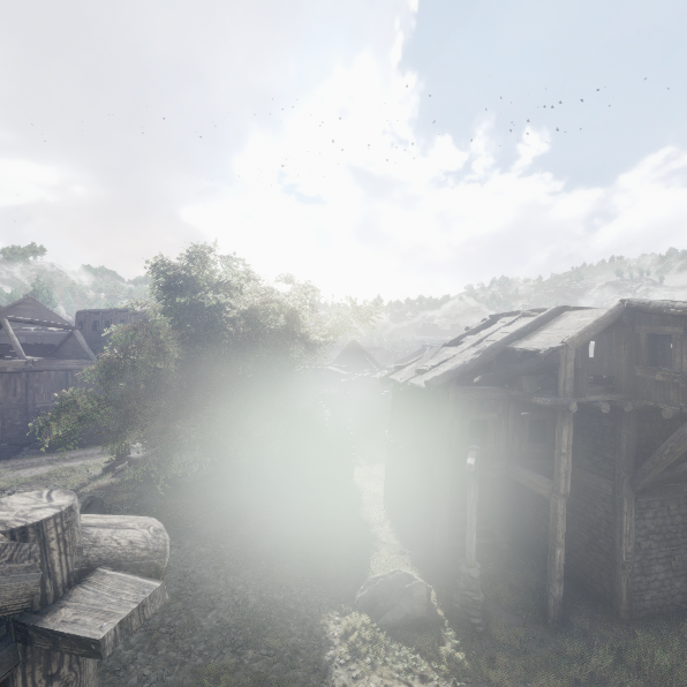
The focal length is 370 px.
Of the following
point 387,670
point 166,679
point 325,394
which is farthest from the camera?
point 325,394

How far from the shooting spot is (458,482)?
15.3m

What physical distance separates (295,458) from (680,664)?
1886 cm

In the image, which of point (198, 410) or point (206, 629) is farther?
point (198, 410)

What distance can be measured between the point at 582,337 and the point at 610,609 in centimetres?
858

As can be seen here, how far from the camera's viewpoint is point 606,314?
11.4m

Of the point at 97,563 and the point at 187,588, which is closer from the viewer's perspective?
the point at 97,563

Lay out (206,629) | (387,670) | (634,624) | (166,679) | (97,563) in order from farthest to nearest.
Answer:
(634,624) > (206,629) > (387,670) > (166,679) > (97,563)

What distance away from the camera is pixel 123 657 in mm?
8518

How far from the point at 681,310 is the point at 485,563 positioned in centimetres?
1055

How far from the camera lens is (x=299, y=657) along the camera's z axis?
8906 mm

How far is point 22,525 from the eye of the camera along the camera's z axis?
2018mm

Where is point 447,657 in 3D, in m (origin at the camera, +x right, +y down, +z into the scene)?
(2.67, 8.05, 9.23)

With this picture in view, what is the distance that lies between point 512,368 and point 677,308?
470 cm

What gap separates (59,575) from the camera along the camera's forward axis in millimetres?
2154

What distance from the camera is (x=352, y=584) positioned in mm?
11886

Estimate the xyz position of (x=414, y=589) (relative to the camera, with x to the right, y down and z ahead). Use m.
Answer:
(2.05, 7.12, 10.46)

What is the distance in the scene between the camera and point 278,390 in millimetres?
13505

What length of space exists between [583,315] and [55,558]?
14421mm

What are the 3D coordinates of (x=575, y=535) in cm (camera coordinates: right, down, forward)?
(823, 684, 1289)

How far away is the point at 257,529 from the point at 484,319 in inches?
572

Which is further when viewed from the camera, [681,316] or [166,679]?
[681,316]

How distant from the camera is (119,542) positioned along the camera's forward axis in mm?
2630
